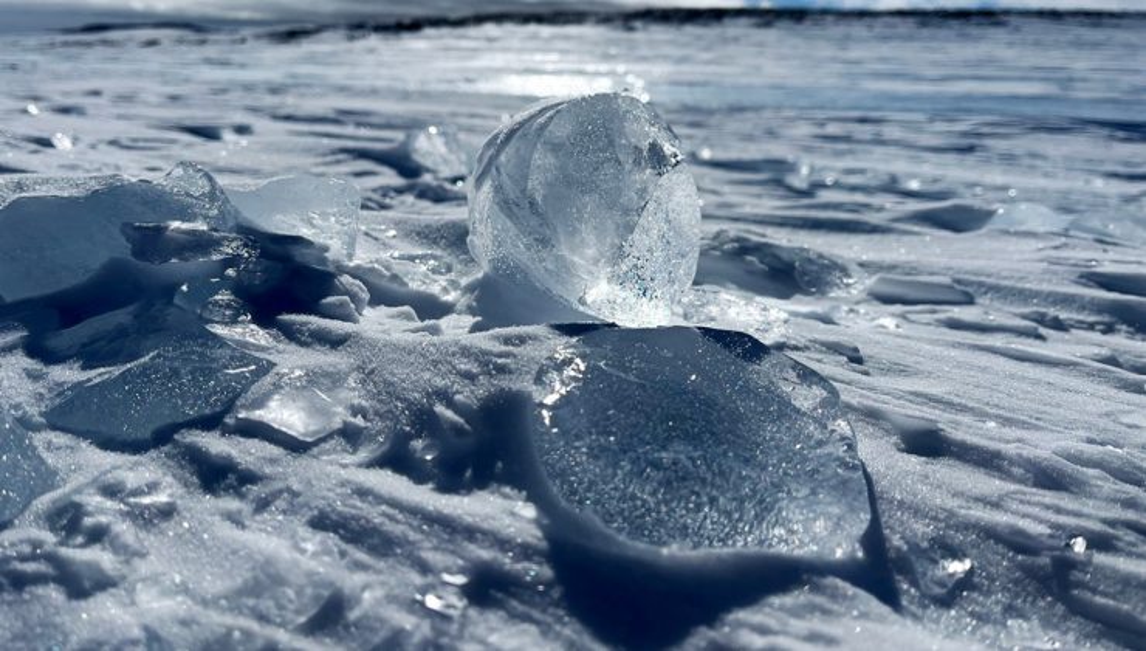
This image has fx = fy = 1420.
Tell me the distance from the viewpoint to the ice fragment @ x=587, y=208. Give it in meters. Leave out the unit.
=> 0.81
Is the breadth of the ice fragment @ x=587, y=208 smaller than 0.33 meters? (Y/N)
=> Y
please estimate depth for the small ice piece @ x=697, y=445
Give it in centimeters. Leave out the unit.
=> 66
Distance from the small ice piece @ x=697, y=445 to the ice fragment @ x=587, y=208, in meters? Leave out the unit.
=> 0.20
